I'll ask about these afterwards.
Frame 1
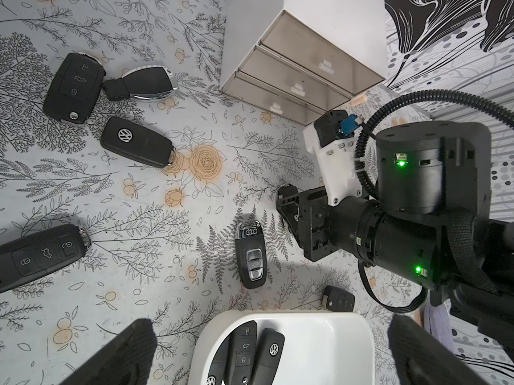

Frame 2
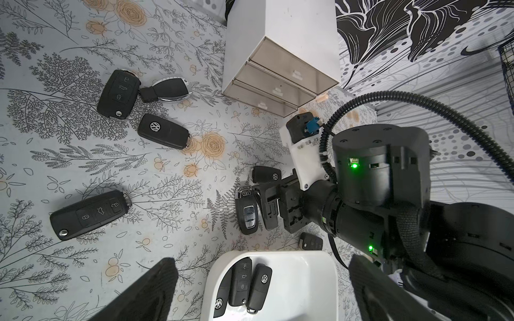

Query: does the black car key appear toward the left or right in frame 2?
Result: left
